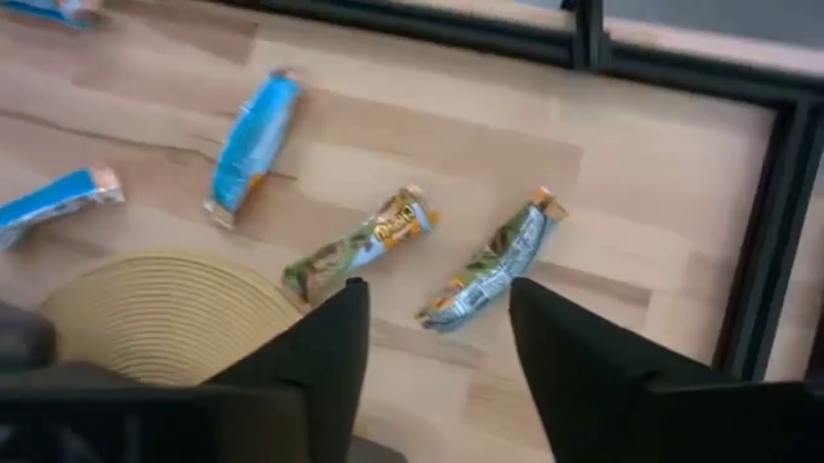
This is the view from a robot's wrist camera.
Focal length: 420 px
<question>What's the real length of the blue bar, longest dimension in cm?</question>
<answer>12.4 centimetres</answer>
